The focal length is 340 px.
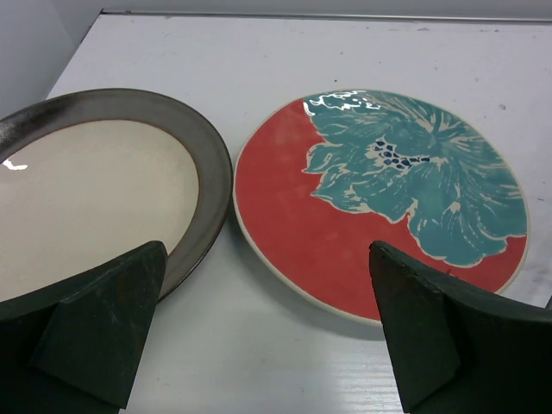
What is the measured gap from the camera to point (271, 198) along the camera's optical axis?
25.0 cm

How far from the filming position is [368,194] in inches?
10.34

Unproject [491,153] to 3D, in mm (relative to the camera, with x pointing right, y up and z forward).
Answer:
(169, 46, 265)

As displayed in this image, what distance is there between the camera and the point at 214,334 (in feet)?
0.69

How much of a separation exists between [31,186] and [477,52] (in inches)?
18.81

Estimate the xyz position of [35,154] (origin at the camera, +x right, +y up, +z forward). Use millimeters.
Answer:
(-215, 50, 296)

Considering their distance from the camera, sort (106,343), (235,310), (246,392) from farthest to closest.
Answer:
(235,310) → (246,392) → (106,343)

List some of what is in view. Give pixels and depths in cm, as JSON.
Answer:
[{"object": "cream plate", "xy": [86, 207], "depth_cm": 26.7}]

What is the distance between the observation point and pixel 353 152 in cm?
28.6

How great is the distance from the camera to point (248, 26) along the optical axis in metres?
0.42

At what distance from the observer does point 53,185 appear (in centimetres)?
27.9

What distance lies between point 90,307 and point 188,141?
0.21 metres

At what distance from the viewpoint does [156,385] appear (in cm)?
19.6

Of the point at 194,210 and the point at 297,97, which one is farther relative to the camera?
the point at 297,97

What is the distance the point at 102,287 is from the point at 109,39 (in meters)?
0.41

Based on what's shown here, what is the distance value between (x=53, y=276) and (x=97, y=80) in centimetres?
22.7

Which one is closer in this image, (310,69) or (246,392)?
(246,392)

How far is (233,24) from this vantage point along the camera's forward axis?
0.42m
